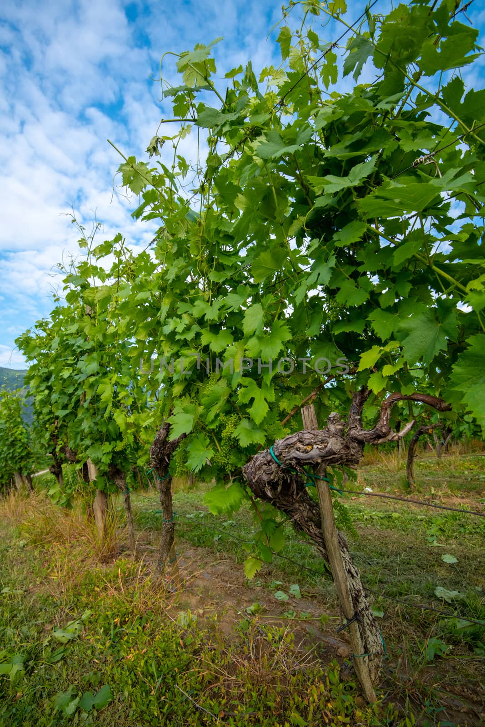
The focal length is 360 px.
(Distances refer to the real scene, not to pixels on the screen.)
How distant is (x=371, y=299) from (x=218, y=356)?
1043mm

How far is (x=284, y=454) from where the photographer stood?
1629 millimetres

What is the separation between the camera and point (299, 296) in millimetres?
1314

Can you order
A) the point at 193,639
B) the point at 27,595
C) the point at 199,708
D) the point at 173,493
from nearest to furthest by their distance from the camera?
the point at 199,708 < the point at 193,639 < the point at 27,595 < the point at 173,493

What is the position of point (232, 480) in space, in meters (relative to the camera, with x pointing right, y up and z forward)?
(-0.06, -0.72, 2.24)

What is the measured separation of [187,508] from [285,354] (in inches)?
195

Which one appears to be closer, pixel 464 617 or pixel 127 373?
pixel 464 617

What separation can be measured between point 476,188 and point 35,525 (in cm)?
507

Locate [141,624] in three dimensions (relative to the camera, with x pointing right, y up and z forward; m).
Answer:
(-0.67, -1.73, 2.41)

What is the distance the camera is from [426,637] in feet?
7.48

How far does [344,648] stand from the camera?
2.16 metres

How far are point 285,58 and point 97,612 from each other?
3400 millimetres

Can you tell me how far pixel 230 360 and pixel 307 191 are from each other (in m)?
0.81

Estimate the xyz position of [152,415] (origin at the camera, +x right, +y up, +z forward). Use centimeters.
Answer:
(-69, -40, 279)

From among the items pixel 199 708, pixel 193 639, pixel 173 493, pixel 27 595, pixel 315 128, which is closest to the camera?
pixel 315 128

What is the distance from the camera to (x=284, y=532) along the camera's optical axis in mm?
4367

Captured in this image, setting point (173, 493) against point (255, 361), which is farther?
point (173, 493)

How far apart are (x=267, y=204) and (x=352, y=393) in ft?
3.11

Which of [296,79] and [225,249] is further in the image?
[225,249]

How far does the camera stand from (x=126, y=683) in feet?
6.44

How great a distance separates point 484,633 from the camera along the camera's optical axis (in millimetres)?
2260

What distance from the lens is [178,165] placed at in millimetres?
2168

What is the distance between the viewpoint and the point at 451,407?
1350 mm
